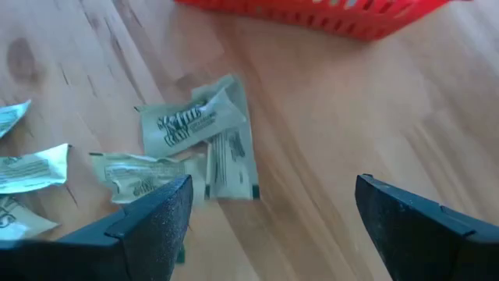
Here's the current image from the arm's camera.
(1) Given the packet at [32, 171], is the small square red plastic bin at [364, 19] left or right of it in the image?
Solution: Right
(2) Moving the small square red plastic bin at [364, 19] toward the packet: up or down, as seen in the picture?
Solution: Down
